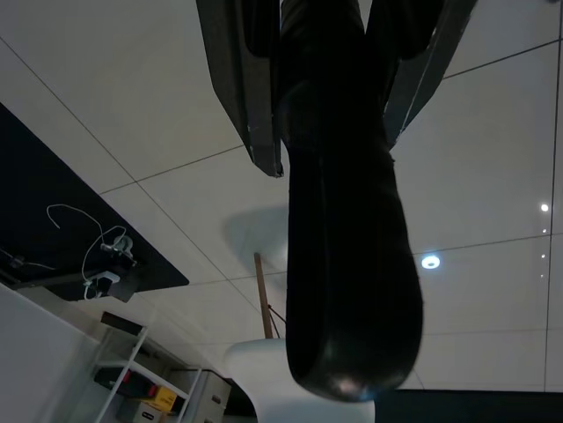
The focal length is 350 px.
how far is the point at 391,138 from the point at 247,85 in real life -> around 3.5 centimeters
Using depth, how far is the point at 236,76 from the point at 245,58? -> around 0.4 centimeters
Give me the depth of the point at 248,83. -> around 6.4 centimeters
